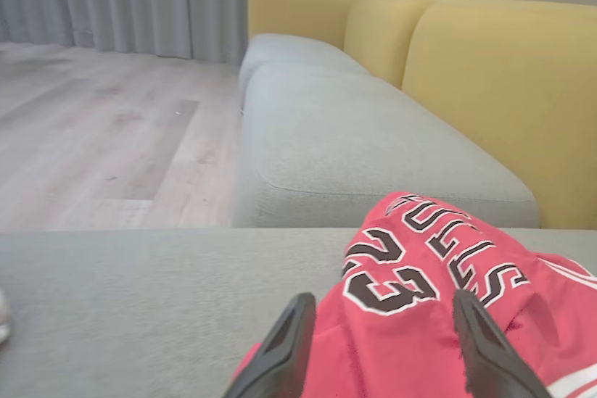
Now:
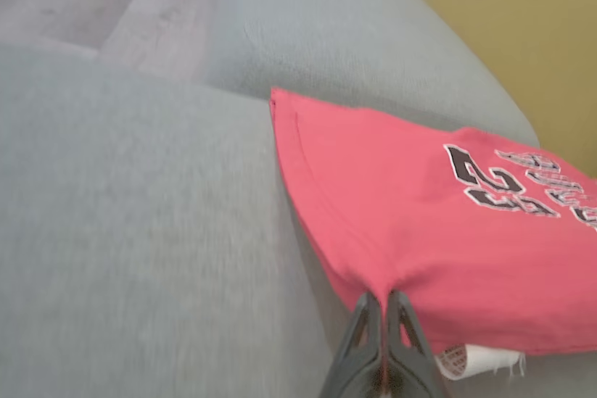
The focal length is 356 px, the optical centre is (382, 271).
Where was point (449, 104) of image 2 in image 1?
[436, 185]
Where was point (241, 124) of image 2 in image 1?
[248, 252]
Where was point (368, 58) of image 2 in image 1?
[359, 166]
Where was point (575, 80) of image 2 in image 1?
[551, 133]
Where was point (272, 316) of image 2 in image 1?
hidden
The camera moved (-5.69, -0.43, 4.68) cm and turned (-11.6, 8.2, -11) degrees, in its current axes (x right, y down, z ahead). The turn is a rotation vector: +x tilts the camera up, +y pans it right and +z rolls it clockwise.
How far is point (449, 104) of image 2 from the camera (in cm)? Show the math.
Match in image 1: (436, 185)
Lens distortion: small
Corrected for the turn = (436, 185) rotated by (11.6, -8.2, 11) degrees = (410, 114)
Parallax in x = 410 - 449 = -39 px
Pixels from centre = 410 - 382 = 28 px
Depth = (focal length * move right - pixels from centre * move ahead) / parallax = (356 * (-5.69) - 28 * 4.68) / (-39) = (-2025.64 - 131.04) / (-39) = -2156.68 / (-39) = 55.3 cm
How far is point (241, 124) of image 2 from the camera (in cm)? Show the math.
Match in image 1: (248, 252)
Lens distortion: small
Corrected for the turn = (248, 252) rotated by (11.6, -8.2, 11) degrees = (193, 140)
Parallax in x = 193 - 241 = -48 px
Pixels from centre = 193 - 382 = -189 px
Depth = (focal length * move right - pixels from centre * move ahead) / parallax = (356 * (-5.69) - (-189) * 4.68) / (-48) = (-2025.64 - (-884.52)) / (-48) = -1141.12 / (-48) = 23.8 cm
